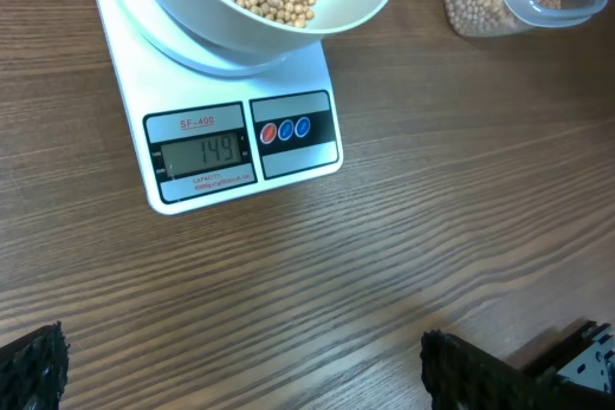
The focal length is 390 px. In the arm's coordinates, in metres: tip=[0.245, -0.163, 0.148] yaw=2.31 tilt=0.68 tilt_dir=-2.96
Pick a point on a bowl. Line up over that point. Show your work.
Bowl: pixel (214, 18)
Going straight down, the gripper lands at: (150, 291)
Offset right in the picture: about 0.012 m
Offset up in the picture: about 0.138 m
Picture right, in the arm's axes = (cos(yaw), sin(yaw)) = (cos(2.31), sin(2.31)) = (-0.674, 0.739)
Picture up, in the arm's axes = (-sin(yaw), cos(yaw)) = (-0.739, -0.674)
Move = offset right * picture right + offset up * picture up = 0.012 * (-0.674, 0.739) + 0.138 * (-0.739, -0.674) = (-0.110, -0.084) m
Target = tip + move = (0.245, -0.163) + (-0.110, -0.084) = (0.135, -0.247) m
Distance to move = sqrt((-0.110)^2 + (-0.084)^2) = 0.138 m
Lined up to begin with (within 0.02 m)? 0.138 >= 0.02, so no
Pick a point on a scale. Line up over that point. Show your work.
Scale: pixel (233, 112)
Going straight down, the gripper lands at: (150, 291)
Offset right in the picture: about 0.046 m
Offset up in the picture: about 0.117 m
Picture right, in the arm's axes = (cos(yaw), sin(yaw)) = (cos(2.31), sin(2.31)) = (-0.674, 0.739)
Picture up, in the arm's axes = (-sin(yaw), cos(yaw)) = (-0.739, -0.674)
Move = offset right * picture right + offset up * picture up = 0.046 * (-0.674, 0.739) + 0.117 * (-0.739, -0.674) = (-0.117, -0.045) m
Target = tip + move = (0.245, -0.163) + (-0.117, -0.045) = (0.128, -0.208) m
Distance to move = sqrt((-0.117)^2 + (-0.045)^2) = 0.125 m
Lined up to begin with (within 0.02 m)? 0.125 >= 0.02, so no
